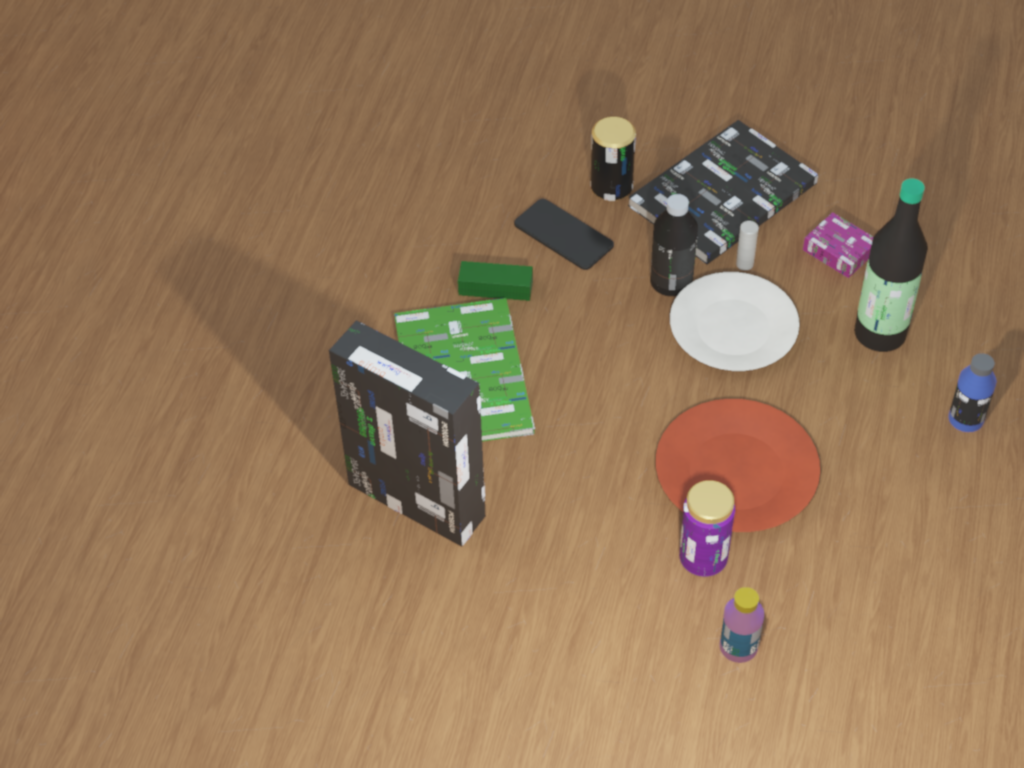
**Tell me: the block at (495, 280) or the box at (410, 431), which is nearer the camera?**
box

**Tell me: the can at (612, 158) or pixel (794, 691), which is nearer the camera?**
pixel (794, 691)

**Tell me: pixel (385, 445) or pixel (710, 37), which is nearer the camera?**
pixel (385, 445)

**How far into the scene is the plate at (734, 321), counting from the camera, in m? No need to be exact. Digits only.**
2.7

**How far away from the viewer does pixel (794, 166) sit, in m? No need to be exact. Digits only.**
2.8

